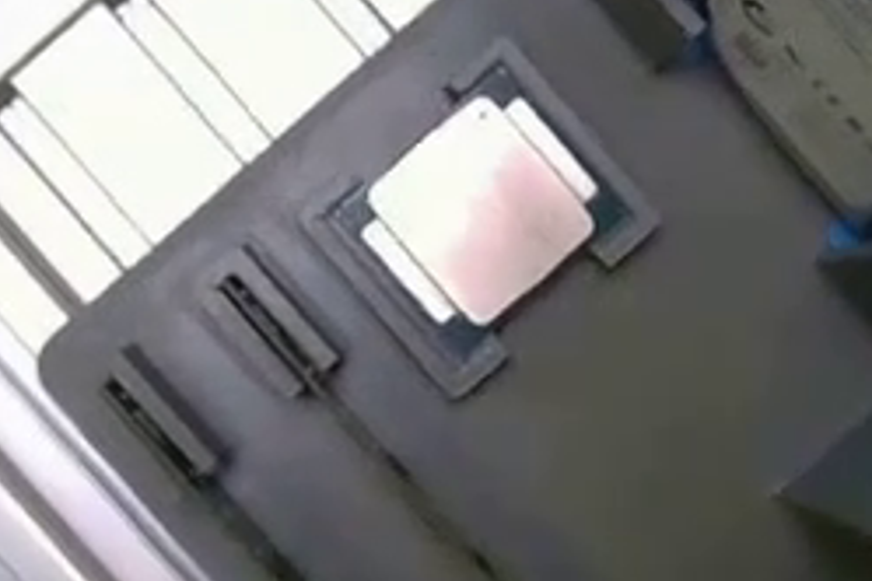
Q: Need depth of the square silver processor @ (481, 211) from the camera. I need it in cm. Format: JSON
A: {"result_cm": 31.8}
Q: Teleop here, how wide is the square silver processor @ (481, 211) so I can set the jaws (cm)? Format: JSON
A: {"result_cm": 5.0}
